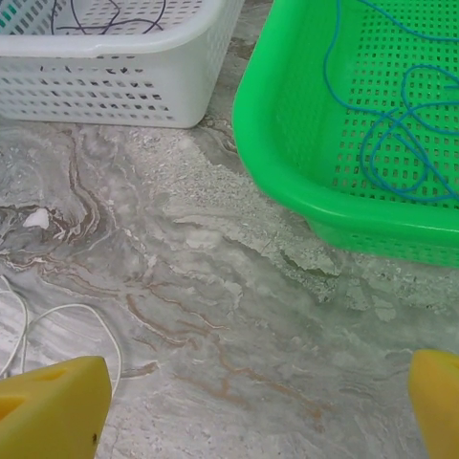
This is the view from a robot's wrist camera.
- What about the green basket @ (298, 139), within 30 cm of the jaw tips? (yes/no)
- yes
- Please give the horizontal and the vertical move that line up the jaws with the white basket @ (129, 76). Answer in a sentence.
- Aiming the tool tip at the white basket @ (129, 76) without moving forward requires 8.3 cm to the left and 5.9 cm up.
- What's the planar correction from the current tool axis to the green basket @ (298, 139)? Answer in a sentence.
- The in-plane displacement from the gripper axis to the green basket @ (298, 139) amounts to 2.7 cm to the right and 2.4 cm up.
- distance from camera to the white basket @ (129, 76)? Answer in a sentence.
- The camera is separated from the white basket @ (129, 76) by 24.4 cm.
